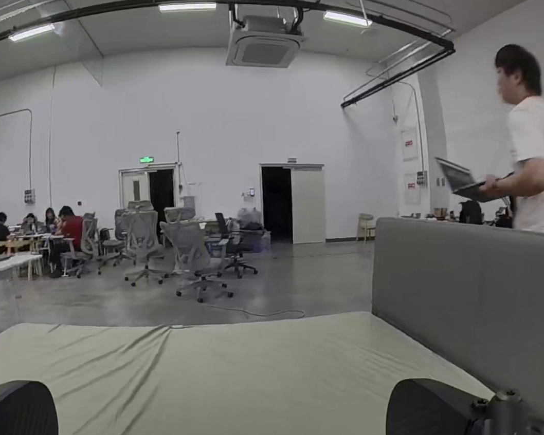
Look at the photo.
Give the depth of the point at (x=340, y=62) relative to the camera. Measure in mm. 7034mm
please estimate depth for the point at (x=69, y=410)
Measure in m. 0.590m
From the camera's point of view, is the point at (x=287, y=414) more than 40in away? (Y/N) N
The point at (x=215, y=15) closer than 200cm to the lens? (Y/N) N
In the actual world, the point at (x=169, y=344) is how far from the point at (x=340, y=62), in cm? 786.9cm
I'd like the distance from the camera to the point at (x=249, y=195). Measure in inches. 268.5in
